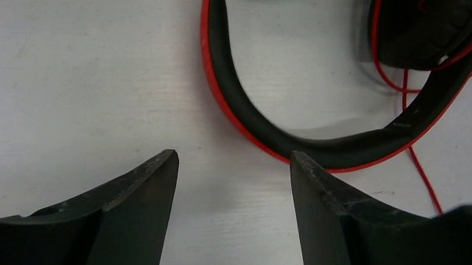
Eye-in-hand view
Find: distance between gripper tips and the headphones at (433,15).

13 cm.

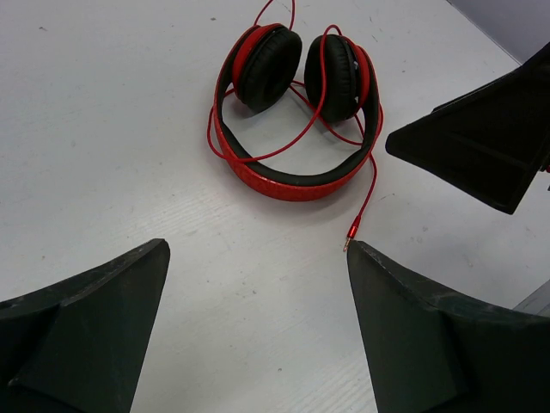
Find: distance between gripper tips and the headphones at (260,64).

23 cm.

